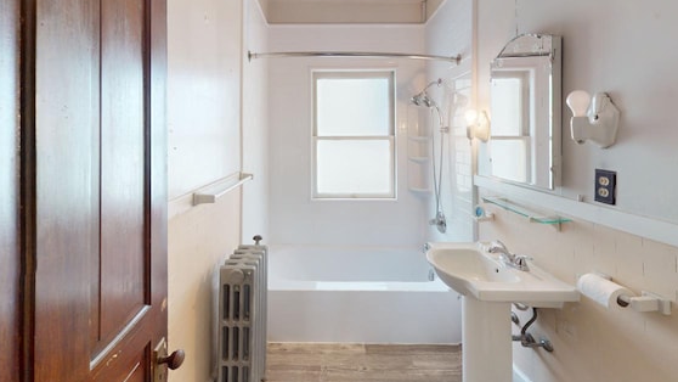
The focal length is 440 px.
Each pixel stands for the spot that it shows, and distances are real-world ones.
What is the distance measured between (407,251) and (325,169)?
1.10 m

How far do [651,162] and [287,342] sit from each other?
227 cm

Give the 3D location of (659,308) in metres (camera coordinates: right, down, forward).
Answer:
(0.98, 0.36, 1.39)

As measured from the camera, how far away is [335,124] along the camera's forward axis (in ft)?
14.0

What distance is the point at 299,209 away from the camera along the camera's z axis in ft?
13.8

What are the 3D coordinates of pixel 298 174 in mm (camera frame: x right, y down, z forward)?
(-390, -155, 4186)

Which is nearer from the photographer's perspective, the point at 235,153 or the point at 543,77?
the point at 543,77

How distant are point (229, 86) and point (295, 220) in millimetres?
1943

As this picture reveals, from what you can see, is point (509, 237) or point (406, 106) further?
point (406, 106)

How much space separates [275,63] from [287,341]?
8.18ft

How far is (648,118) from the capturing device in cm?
143

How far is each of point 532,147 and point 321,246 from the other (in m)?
2.44

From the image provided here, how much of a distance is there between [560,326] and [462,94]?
1.70 metres

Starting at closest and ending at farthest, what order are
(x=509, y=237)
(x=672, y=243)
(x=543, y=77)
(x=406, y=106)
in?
(x=672, y=243) → (x=543, y=77) → (x=509, y=237) → (x=406, y=106)

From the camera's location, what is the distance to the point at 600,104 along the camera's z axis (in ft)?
5.19

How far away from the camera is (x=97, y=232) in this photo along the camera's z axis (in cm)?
65

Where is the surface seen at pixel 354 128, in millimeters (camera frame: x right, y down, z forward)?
(143, -603, 4288)

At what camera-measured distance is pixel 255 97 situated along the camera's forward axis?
342 centimetres

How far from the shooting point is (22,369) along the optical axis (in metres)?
0.47

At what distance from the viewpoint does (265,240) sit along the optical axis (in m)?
3.94

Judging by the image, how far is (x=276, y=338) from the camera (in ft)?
9.55

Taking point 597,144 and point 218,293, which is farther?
point 218,293

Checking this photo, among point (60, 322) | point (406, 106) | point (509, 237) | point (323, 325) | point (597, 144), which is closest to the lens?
point (60, 322)
